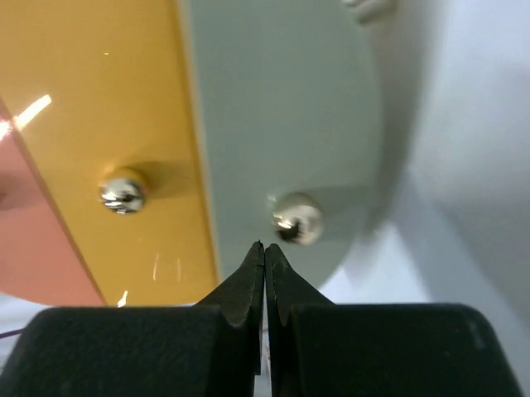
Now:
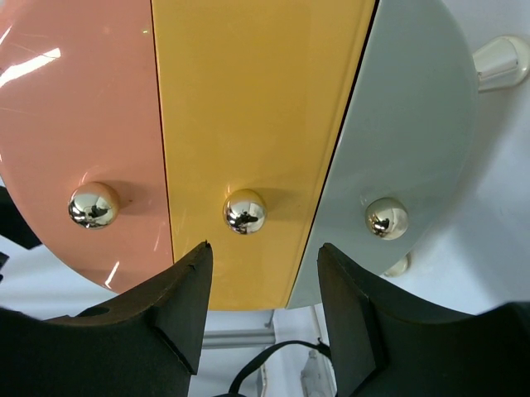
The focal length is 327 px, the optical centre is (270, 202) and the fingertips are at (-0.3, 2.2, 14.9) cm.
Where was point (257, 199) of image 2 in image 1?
[136, 176]
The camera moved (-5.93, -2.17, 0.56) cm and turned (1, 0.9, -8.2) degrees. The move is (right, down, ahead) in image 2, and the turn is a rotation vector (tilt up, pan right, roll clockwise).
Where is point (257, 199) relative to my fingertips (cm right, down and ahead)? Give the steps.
Same point in image 1: (136, 176)
Lens distortion: small
Corrected for the turn = (136, 176) rotated by (-1, -0.9, 8.2) degrees = (135, 162)
Disparity in x = 135 - 257 = -122 px
Pixels from centre = 135 - 270 = -135 px
Depth = (focal length × move right - pixels from centre × move ahead) / disparity = (327 × (-5.93) - (-135) × 0.56) / (-122) = (-1939.11 - (-75.6)) / (-122) = -1863.51 / (-122) = 15.3 cm
Right of the camera = (x - centre x) × depth / focal length = (257 - 270) × 15.3 / 327 = -0.6 cm
Down from the camera = (y - centre y) × depth / focal length = (199 - 202) × 15.3 / 327 = -0.1 cm
From the fingertips = (right, down, depth) - fingertips = (-0.6, -0.1, 15.3) - (-0.3, 2.2, 14.9) = (-0.3, -2.3, 0.4) cm
Between the fingers? no
